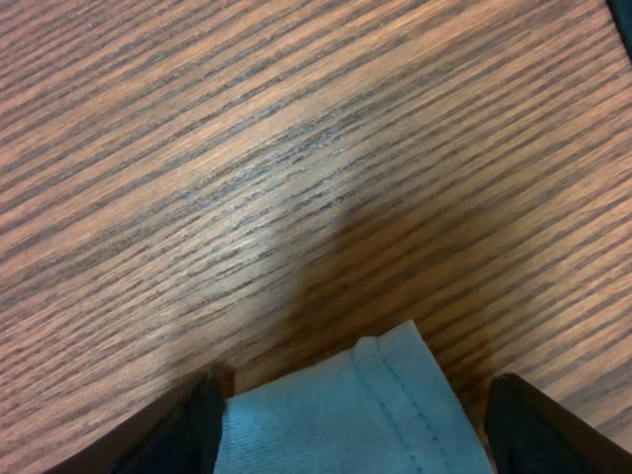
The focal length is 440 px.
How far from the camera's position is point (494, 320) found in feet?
0.321

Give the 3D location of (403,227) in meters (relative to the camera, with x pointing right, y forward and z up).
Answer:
(0.020, 0.101, 0.002)

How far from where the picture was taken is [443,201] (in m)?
0.100

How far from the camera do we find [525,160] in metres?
0.098

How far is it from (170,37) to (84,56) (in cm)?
2.1

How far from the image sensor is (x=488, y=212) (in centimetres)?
9.9

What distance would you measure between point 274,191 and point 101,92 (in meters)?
0.048

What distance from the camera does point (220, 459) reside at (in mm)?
99

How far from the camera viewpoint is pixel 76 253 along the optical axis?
0.355 ft

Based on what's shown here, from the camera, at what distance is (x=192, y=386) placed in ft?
0.281

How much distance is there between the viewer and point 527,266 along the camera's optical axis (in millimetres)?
97

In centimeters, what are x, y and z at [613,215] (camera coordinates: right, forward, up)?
(6.9, 9.6, 0.5)

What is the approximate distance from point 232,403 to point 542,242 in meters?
0.080

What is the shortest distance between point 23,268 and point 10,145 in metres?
0.030

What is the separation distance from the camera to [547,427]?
0.214ft

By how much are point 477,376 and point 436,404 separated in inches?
0.46

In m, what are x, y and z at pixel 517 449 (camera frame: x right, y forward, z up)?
(0.037, 0.077, -0.039)
